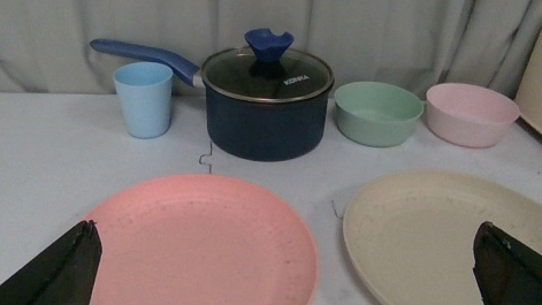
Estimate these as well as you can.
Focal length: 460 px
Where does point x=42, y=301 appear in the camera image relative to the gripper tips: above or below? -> Below
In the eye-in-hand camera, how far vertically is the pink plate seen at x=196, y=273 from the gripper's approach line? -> 25.4 centimetres down
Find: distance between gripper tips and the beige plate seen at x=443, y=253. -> 40.2 centimetres
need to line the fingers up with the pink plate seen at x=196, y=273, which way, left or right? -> Left
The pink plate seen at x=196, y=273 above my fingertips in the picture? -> No
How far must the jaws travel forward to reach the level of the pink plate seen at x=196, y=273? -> 21.9 centimetres
